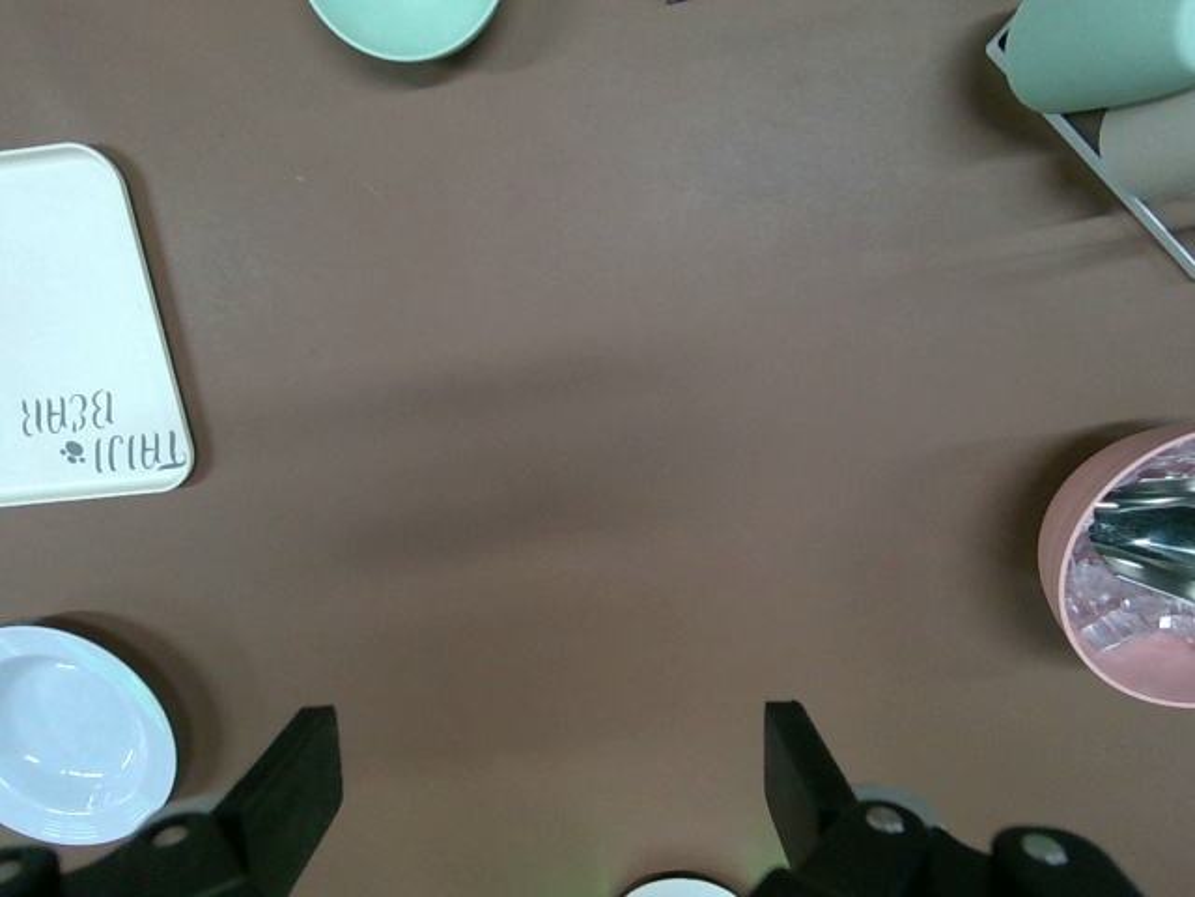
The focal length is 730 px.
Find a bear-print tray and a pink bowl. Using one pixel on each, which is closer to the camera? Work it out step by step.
Bear-print tray: at (94, 421), depth ≈ 57.9 cm
Pink bowl: at (1151, 668), depth ≈ 50.9 cm
Compare the depths: 50.9 < 57.9
Closer to the camera: pink bowl
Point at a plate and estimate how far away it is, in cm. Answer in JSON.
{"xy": [88, 761], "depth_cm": 65.0}
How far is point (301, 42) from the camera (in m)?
0.498
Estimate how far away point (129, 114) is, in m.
0.518
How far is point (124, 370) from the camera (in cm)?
56.6
